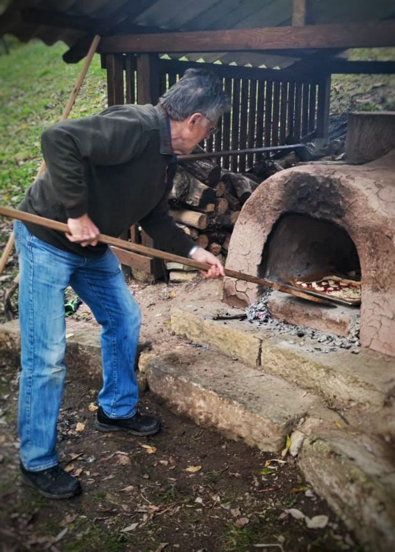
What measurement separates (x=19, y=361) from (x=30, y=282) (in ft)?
6.69

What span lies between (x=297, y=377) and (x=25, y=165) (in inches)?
292

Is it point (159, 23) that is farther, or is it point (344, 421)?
point (159, 23)

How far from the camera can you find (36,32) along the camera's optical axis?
426 cm

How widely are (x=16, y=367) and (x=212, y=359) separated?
5.88ft

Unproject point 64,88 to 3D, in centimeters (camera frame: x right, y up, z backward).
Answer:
(-302, 427, -1163)

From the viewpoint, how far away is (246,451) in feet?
10.3

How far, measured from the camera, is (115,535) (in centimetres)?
259

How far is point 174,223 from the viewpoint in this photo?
328 centimetres

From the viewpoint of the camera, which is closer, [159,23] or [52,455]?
[52,455]

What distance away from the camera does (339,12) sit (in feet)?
15.7

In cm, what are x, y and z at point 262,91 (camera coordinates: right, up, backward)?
(87, 248, -685)

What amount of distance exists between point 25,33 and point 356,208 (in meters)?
3.04

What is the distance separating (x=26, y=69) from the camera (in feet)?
41.8

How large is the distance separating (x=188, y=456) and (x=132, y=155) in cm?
187

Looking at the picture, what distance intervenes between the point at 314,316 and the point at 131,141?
190 cm

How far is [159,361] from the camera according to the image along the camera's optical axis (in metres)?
3.74

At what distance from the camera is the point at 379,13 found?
4840 mm

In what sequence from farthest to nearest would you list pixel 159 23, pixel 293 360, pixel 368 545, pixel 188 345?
1. pixel 159 23
2. pixel 188 345
3. pixel 293 360
4. pixel 368 545

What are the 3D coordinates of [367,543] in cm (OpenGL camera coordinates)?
(76, -120, -228)

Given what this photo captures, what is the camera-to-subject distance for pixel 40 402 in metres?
2.70

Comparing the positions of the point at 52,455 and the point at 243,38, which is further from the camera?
the point at 243,38

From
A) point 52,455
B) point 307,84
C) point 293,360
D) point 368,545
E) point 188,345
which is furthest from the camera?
point 307,84
